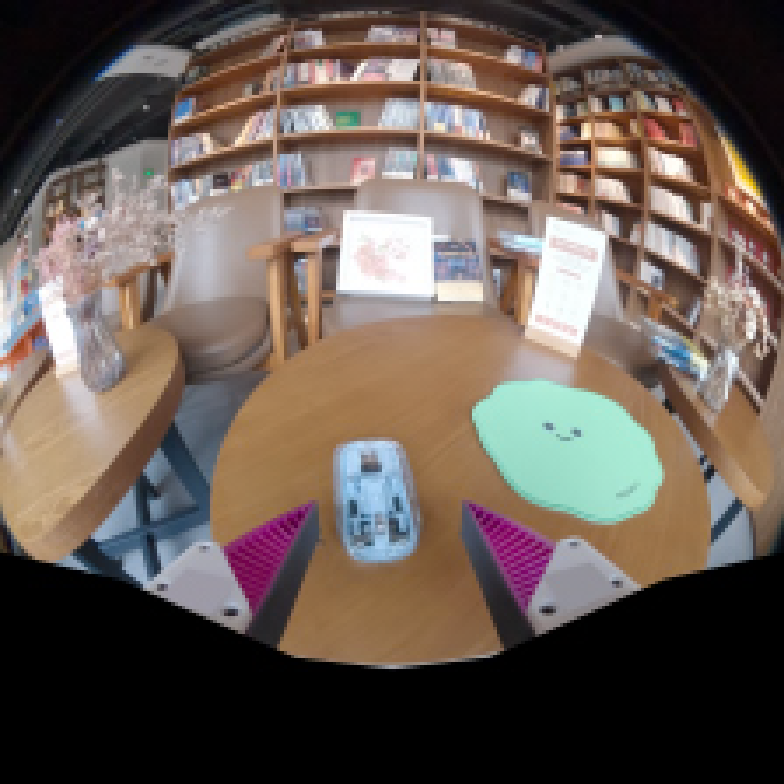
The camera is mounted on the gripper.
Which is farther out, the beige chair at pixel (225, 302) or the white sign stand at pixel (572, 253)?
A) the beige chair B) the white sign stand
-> A) the beige chair
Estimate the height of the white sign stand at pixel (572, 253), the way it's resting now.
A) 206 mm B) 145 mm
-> A) 206 mm
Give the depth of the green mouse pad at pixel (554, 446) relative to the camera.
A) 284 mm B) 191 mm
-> A) 284 mm
